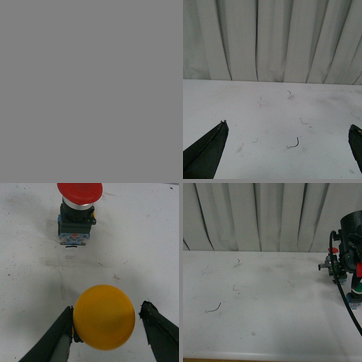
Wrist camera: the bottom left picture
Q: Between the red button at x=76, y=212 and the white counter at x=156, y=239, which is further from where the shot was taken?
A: white counter
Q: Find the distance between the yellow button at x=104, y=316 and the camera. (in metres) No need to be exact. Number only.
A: 0.09
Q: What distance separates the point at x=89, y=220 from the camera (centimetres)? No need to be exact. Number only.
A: 16
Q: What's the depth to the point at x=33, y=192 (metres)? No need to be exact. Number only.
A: 0.21
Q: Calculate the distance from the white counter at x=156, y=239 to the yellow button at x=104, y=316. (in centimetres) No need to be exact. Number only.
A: 18
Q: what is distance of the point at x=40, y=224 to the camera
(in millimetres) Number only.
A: 190
